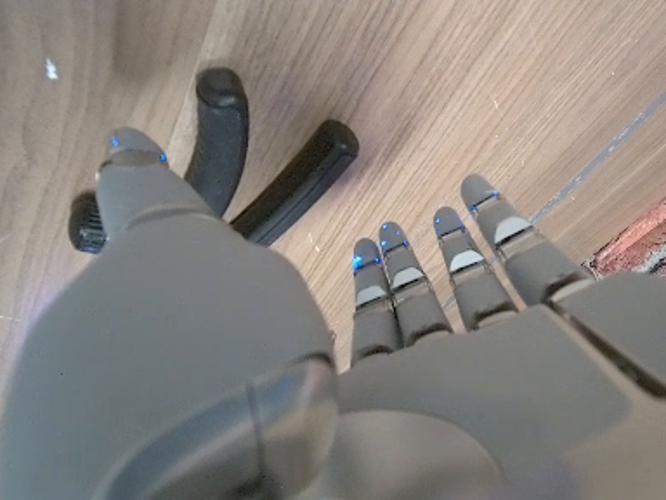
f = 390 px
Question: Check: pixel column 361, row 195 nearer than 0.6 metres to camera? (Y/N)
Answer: Y

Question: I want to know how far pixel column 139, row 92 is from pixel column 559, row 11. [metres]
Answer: About 0.219 metres, straight-line.

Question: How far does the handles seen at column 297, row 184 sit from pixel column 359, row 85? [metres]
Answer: Approximately 0.058 metres.

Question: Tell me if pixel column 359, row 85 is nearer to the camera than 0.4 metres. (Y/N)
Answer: Y

